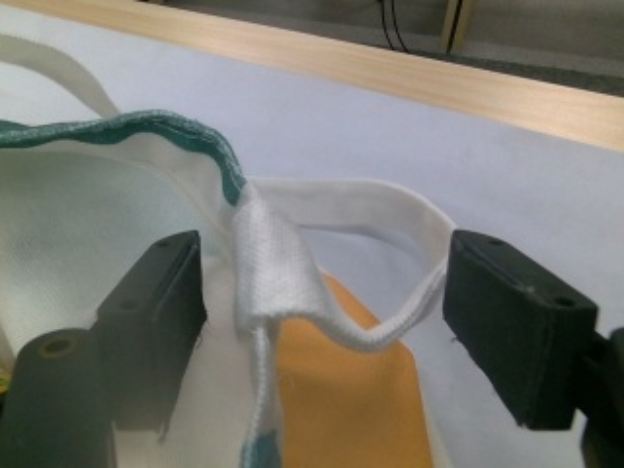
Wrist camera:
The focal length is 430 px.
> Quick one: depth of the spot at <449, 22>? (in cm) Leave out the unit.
138
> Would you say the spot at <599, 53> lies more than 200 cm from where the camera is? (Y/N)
N
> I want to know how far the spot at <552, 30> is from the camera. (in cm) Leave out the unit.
145
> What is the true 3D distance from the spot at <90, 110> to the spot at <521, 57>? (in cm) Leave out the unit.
145
